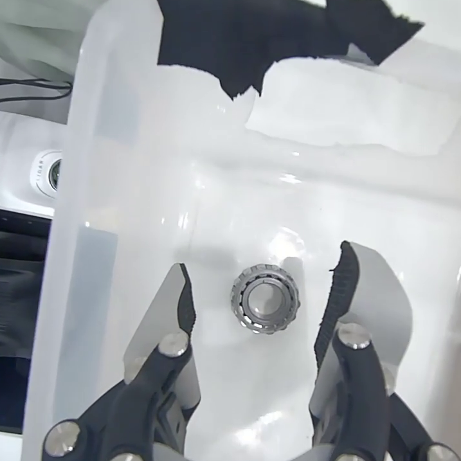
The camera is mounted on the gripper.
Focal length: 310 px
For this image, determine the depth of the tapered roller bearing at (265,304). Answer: Roughly 16.7 centimeters.
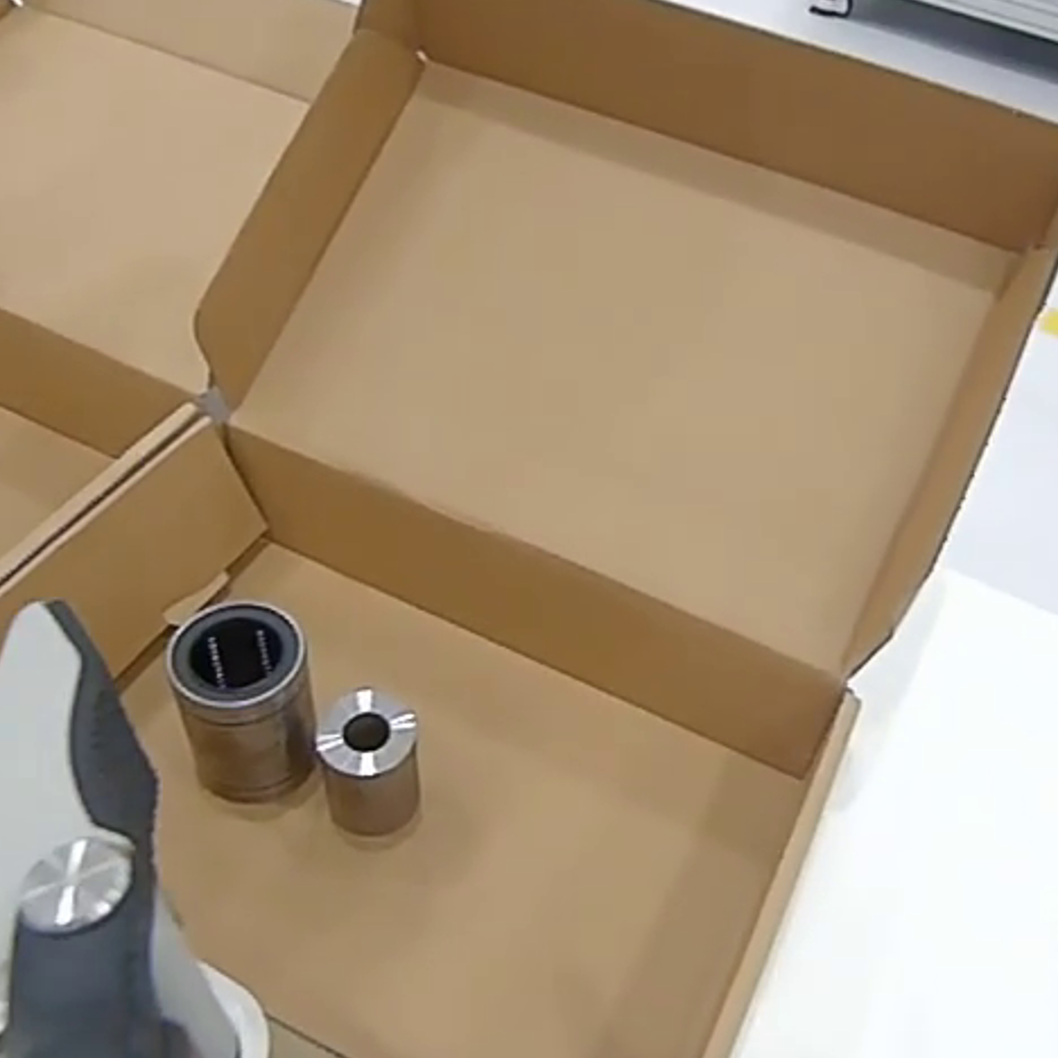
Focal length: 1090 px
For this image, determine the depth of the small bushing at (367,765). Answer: Roughly 40.8 centimeters.
